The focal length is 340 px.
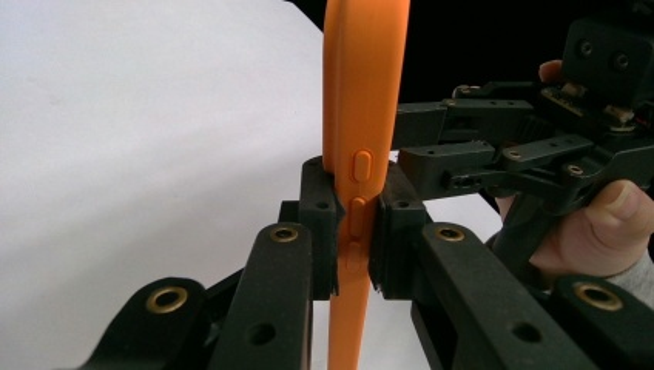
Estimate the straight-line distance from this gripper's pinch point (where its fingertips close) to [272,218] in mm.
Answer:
158

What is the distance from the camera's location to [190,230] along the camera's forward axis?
217 millimetres

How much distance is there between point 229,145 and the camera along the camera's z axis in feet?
0.92

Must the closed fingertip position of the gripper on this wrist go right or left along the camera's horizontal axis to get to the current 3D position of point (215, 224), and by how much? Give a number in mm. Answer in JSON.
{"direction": "left", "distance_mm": 86}

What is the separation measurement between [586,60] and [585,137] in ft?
0.13

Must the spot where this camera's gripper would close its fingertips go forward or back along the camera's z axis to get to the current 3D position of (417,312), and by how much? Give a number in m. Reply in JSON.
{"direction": "back", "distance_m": 0.050}

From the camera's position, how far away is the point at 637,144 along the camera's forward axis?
0.14 meters

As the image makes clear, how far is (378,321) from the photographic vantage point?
0.858 feet

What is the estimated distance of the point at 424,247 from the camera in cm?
5.8

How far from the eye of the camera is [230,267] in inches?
8.55

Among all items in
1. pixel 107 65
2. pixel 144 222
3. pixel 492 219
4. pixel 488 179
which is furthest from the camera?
pixel 492 219

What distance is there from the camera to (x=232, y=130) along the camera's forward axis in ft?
0.96

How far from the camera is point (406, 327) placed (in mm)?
274

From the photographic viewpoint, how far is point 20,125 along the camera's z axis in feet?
0.64

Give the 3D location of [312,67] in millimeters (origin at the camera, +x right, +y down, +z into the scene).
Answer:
(-20, -161, 454)

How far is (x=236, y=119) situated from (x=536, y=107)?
0.23 meters

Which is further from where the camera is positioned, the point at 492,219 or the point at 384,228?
the point at 492,219

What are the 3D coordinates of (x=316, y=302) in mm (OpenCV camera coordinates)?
(-7, 84, 239)

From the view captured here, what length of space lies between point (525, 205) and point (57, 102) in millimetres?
289

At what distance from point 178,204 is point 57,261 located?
2.80 inches

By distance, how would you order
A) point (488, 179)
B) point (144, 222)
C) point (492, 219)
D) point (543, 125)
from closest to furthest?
point (488, 179) < point (543, 125) < point (144, 222) < point (492, 219)

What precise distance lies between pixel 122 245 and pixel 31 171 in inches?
2.50

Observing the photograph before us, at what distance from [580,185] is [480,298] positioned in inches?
4.82

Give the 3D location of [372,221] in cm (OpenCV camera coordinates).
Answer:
(1.0, 0.8, 7.5)

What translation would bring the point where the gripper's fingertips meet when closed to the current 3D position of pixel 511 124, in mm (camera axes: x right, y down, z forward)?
(91, -41, 69)

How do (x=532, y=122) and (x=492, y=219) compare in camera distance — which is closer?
(x=532, y=122)
